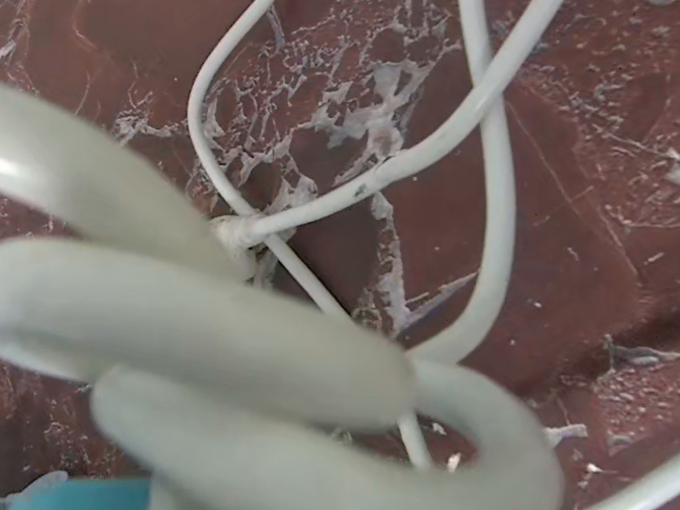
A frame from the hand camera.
- Let me know the depth of the spot at pixel [235, 162]. Roughly is fine.
- 0.35 meters.
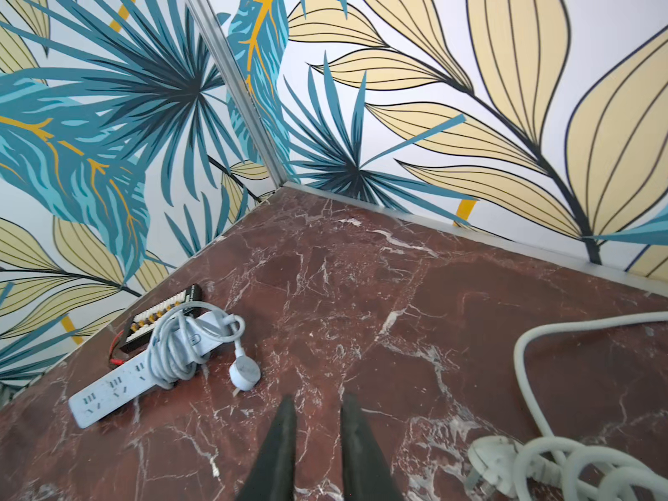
- Let me know the depth of the spot at pixel [59, 22]. Roughly is fine.
- 0.44 meters.
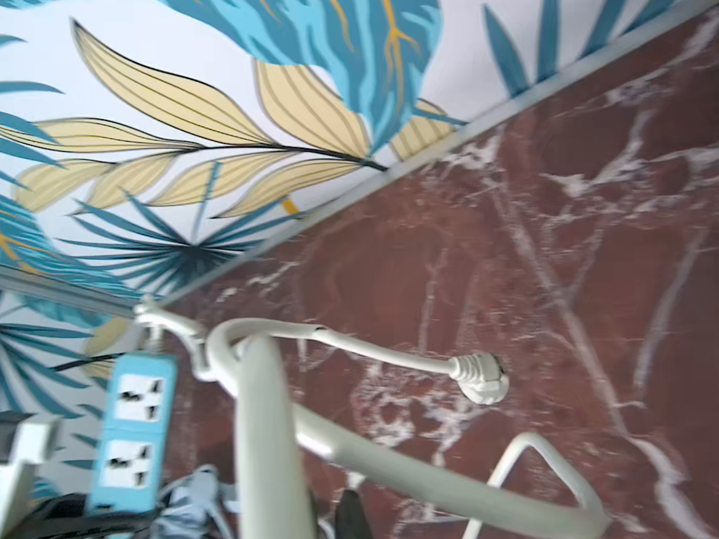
- Let me know the depth of the spot at pixel [155, 188]. Roughly is fine.
- 0.57 meters.
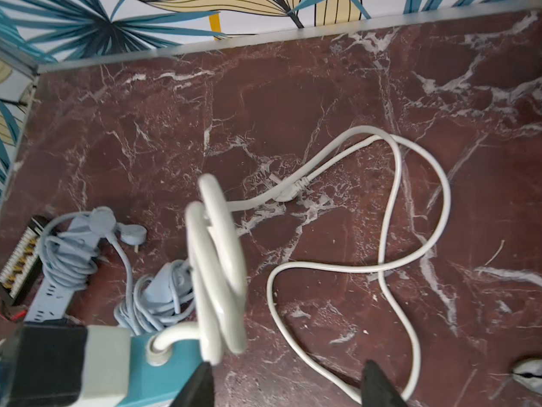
- Let me know the depth of the spot at pixel [491, 323]. Roughly is fine.
- 0.31 meters.
